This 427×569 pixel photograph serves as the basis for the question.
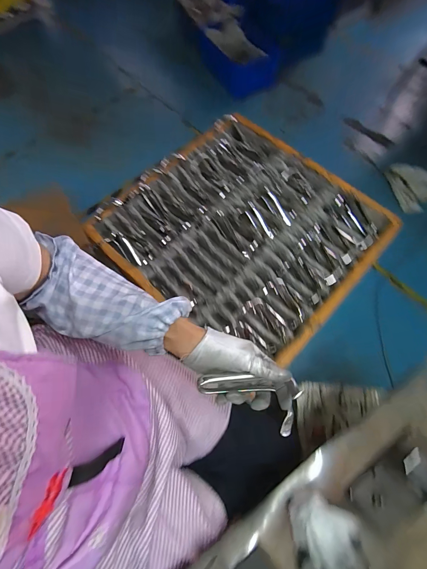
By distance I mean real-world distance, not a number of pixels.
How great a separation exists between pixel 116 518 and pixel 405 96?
2.92 m

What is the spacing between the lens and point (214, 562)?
35.5cm

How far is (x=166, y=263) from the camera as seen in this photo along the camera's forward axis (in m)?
0.65

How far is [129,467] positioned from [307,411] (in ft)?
1.87

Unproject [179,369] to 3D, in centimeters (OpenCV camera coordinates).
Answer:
(-6.3, 15.6, 51.7)

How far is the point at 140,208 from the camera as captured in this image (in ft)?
2.35

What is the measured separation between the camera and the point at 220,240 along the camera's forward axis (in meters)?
0.68

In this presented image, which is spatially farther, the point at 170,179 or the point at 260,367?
the point at 170,179

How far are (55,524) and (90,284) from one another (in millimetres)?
270

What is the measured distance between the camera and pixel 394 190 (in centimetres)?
166.4

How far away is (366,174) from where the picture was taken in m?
1.67

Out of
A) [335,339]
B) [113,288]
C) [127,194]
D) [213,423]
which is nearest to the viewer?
[113,288]

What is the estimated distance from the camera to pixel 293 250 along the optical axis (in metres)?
0.66

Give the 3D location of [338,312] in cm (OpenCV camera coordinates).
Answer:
(58.6, 13.3, 131.6)

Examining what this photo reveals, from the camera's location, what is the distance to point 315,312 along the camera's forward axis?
23.65 inches

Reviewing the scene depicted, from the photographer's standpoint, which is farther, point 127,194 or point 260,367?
point 127,194

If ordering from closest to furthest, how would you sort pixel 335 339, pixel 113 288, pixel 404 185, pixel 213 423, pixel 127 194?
pixel 113 288
pixel 213 423
pixel 127 194
pixel 335 339
pixel 404 185

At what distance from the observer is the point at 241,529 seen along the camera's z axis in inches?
14.64

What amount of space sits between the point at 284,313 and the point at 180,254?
27.3 cm

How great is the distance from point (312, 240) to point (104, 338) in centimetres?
50.8

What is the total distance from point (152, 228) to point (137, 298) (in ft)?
1.17

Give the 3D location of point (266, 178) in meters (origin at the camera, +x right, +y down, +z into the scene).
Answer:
(0.141, -0.280, 0.739)

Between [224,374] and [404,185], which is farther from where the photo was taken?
[404,185]
